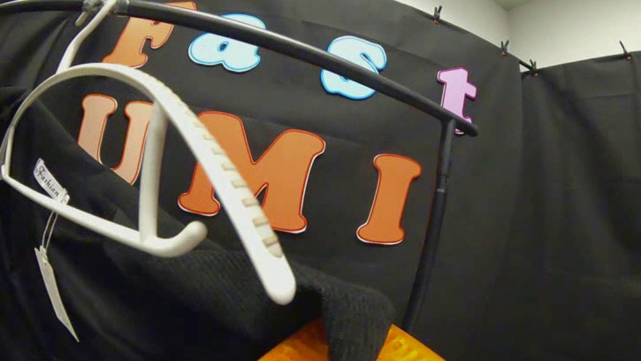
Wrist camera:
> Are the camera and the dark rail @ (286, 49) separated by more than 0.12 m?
Yes
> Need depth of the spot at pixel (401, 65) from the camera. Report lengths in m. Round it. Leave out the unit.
0.87
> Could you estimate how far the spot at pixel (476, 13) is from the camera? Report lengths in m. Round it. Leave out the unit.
1.82
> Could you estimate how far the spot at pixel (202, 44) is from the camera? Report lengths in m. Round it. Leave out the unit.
0.76
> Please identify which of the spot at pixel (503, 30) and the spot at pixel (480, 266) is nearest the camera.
spot at pixel (480, 266)
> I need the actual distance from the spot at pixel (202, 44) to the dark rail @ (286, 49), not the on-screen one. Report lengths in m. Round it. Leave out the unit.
0.74
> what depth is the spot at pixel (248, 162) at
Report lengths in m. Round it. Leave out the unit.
0.79
